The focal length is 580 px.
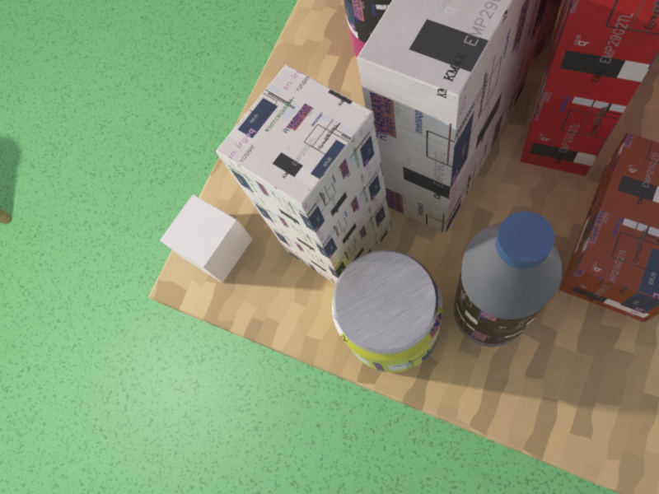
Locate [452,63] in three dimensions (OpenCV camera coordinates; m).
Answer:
(0.069, -0.103, 0.326)

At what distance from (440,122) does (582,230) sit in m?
0.21

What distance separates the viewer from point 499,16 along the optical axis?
331 mm

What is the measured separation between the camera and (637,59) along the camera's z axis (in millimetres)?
369

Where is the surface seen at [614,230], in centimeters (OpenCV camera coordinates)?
(21.6, -1.3, 44.0)

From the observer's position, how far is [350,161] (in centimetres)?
36.2

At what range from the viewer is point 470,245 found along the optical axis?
378 millimetres

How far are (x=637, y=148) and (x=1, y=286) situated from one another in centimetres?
140.7

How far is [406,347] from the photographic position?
0.41m

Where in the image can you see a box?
(443, 94)

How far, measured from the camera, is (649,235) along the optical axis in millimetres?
435

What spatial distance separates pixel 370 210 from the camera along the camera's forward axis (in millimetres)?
451

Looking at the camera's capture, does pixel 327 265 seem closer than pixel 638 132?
Yes

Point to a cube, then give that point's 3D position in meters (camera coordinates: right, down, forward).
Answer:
(207,238), at (-0.106, -0.008, 0.504)

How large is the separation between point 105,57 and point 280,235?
1.33 meters

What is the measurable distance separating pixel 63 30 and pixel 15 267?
696 millimetres

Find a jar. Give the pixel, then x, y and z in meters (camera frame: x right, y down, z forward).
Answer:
(388, 310), at (0.042, 0.045, 0.413)

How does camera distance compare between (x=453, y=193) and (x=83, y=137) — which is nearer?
(x=453, y=193)

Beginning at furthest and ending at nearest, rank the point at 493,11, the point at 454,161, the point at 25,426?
the point at 25,426, the point at 454,161, the point at 493,11

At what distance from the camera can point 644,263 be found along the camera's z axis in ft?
1.41
